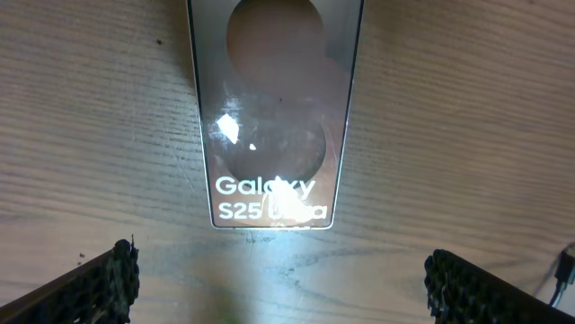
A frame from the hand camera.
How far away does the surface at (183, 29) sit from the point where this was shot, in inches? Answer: Maybe 5.3 in.
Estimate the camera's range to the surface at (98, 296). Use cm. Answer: It's 7.5 cm away.
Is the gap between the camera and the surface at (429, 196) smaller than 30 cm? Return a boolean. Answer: True
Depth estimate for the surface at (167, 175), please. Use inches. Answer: It's about 6.8 in away.
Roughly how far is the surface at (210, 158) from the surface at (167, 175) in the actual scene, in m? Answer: About 0.033 m apart.
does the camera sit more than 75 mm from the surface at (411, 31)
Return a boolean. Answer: True
